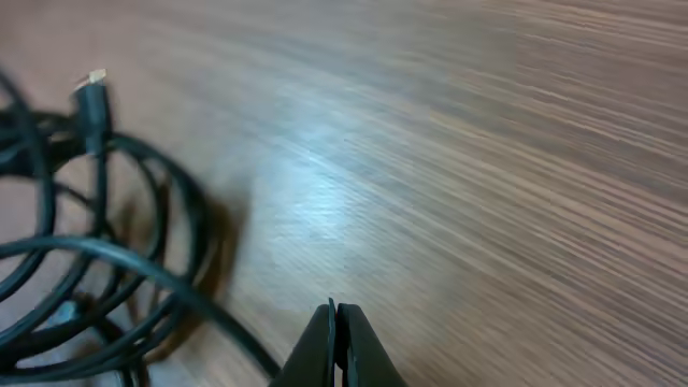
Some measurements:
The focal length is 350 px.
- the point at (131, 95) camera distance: 23 cm
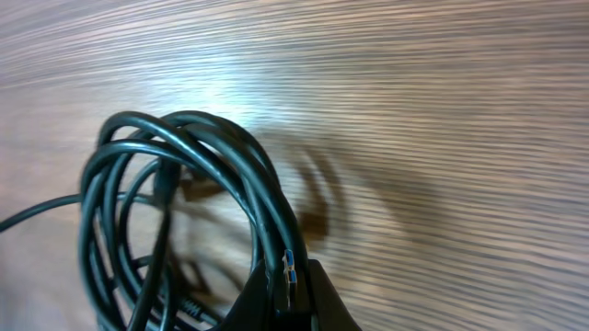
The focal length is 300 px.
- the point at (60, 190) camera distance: 22 cm
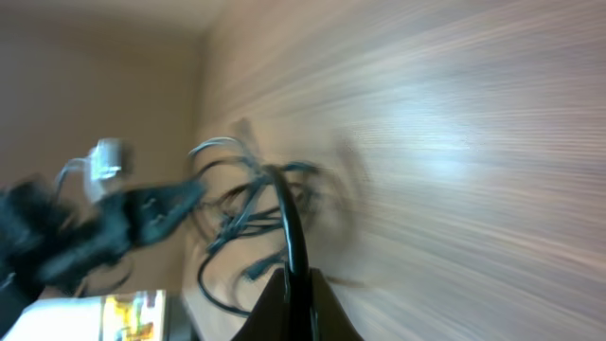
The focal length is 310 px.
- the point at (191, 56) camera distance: 92 cm
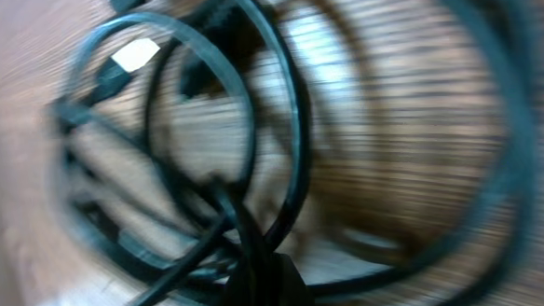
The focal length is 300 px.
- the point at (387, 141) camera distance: 9 cm
